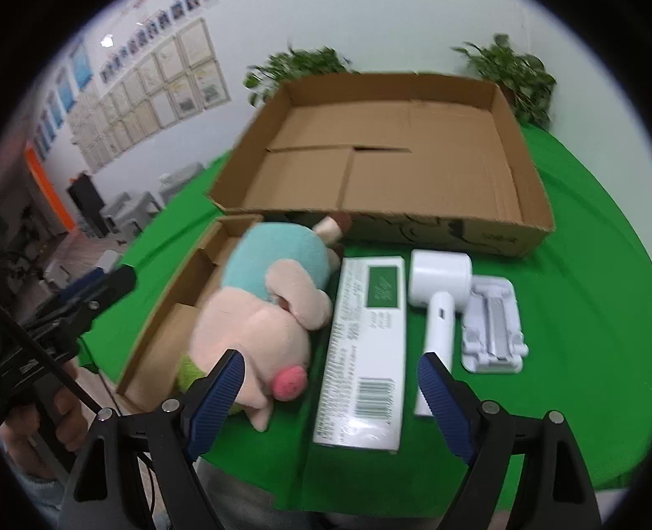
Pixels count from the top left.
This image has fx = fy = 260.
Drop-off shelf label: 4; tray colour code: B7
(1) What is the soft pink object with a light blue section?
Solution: It is a plush toy.
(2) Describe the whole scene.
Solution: A table with a green cover holds cardboard boxes, a pink and blue plush toy, a white and green package, and some white plastic items. Dark gripper parts reach in from the bottom and left, and a hand shows at the left edge. Behind the table are leafy plants and a white wall with rows of framed papers.
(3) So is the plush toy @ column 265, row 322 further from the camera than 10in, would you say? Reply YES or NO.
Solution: NO
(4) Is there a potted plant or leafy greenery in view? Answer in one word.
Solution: Yes
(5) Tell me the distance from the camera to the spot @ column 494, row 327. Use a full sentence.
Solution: Seen from the camera, the spot @ column 494, row 327 lies at a depth of 7.4in.
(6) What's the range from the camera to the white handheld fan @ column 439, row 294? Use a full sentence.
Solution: Along the camera's viewing axis, the white handheld fan @ column 439, row 294 is 8.0in out.
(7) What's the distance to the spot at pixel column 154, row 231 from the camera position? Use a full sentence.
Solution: The depth of the spot at pixel column 154, row 231 is 20.0in.
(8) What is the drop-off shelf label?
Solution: Shelf label 4
